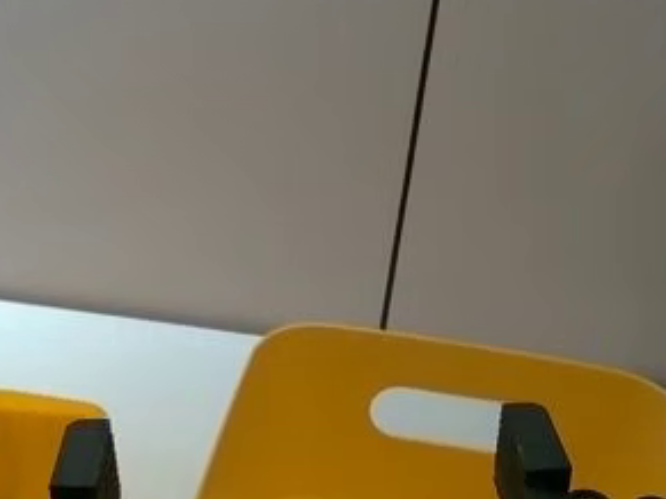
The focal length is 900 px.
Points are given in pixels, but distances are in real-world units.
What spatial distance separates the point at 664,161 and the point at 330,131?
7.82 inches

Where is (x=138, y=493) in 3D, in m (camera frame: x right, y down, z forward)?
(-0.108, 0.135, 0.484)

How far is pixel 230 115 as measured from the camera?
0.563m

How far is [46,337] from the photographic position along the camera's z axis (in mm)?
589

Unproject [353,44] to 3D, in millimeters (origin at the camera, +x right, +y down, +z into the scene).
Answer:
(11, -119, 536)

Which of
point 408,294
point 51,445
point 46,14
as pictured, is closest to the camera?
point 51,445

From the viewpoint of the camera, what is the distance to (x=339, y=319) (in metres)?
0.635

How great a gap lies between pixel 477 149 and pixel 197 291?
0.214 m

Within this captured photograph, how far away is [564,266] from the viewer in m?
0.595

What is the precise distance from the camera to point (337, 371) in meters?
0.443

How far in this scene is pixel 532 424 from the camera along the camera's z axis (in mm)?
175

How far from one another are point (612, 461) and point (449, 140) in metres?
0.217

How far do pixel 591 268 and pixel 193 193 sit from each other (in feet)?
0.862

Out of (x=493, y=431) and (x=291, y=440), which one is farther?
(x=493, y=431)

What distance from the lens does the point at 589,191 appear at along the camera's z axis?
564mm

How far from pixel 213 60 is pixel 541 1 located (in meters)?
0.190

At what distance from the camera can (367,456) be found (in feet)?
1.526

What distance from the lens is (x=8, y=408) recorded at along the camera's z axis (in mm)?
428

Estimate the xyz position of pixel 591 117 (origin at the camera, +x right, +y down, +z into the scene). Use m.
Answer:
(0.149, -0.076, 0.540)

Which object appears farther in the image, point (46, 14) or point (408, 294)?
point (408, 294)

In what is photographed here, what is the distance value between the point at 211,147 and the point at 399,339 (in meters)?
0.208

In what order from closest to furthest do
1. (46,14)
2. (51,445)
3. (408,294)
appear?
1. (51,445)
2. (46,14)
3. (408,294)

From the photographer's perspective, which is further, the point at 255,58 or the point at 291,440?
the point at 255,58
